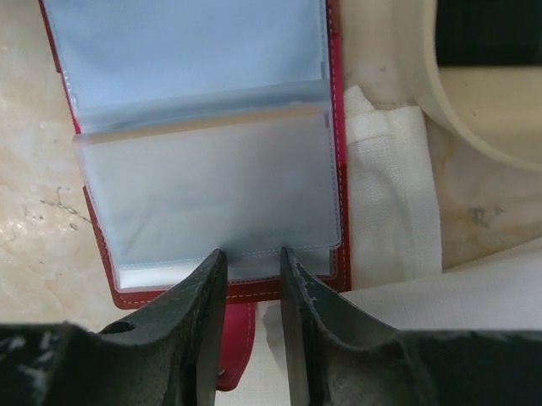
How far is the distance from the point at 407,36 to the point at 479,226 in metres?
0.08

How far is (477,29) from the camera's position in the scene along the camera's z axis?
0.11 meters

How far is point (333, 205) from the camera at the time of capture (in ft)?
0.45

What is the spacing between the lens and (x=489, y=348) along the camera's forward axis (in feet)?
0.11

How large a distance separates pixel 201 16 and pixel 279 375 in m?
0.16

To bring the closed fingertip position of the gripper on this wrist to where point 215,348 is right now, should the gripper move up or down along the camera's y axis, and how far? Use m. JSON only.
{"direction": "down", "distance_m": 0.020}

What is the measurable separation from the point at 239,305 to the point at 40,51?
0.13 metres

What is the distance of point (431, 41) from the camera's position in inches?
3.31

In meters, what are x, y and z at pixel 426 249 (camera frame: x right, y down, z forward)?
(0.063, 0.019, 0.150)

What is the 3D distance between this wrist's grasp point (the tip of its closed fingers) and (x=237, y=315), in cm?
2.8

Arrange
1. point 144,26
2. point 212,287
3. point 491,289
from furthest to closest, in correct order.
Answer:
point 491,289 → point 144,26 → point 212,287

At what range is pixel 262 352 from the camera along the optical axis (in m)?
0.18

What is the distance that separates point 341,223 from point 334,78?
53 millimetres

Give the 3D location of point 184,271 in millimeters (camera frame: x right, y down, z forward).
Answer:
(-36, 28, 150)

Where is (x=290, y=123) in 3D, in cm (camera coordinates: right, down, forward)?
(0.6, -2.7, 12.6)

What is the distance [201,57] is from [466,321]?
0.14m

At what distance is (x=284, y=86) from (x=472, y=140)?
0.06 m

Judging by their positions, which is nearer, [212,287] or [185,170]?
[212,287]

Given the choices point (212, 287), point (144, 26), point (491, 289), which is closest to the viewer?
point (212, 287)

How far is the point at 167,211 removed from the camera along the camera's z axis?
0.14 meters

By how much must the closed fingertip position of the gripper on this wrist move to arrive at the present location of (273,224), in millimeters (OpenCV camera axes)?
(8, -13, -9)

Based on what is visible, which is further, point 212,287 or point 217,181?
point 217,181

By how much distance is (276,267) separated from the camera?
14.6 cm

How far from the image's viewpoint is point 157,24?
0.12 m

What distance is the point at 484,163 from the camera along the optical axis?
0.444ft

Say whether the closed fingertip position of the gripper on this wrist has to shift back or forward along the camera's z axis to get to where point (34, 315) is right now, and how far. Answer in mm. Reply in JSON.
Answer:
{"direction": "forward", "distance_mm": 39}

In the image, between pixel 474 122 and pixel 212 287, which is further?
pixel 474 122
